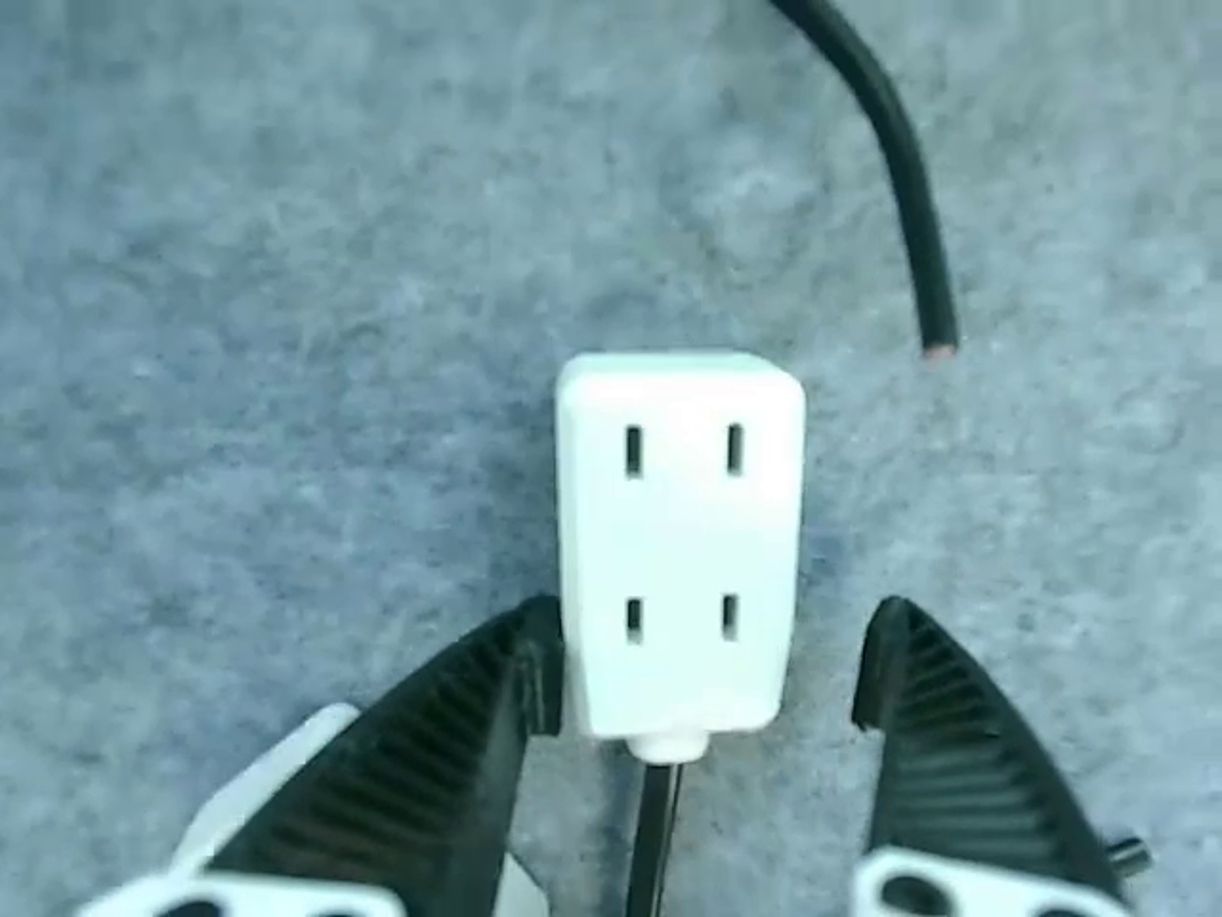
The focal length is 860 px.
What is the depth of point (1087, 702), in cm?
14.0
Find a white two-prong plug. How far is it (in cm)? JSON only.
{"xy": [676, 444], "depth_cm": 10.3}
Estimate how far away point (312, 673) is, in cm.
12.3
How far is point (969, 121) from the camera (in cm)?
11.6
